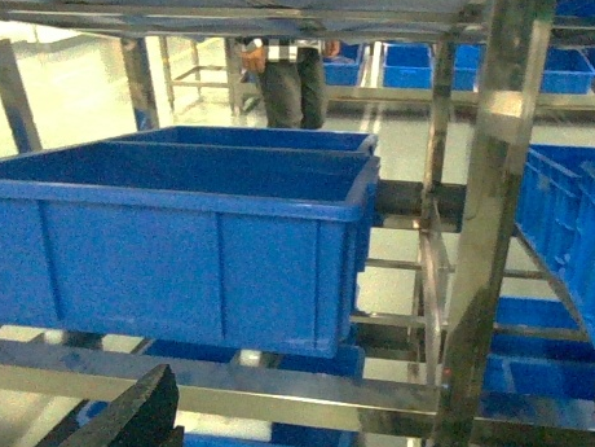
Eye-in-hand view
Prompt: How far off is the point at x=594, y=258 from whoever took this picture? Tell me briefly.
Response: Close to 58.9 cm.

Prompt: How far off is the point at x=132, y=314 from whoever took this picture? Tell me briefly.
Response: Close to 59.3 cm.

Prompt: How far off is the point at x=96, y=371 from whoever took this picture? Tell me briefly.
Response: Close to 56.5 cm.

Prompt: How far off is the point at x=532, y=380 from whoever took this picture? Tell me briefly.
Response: Close to 97.0 cm.

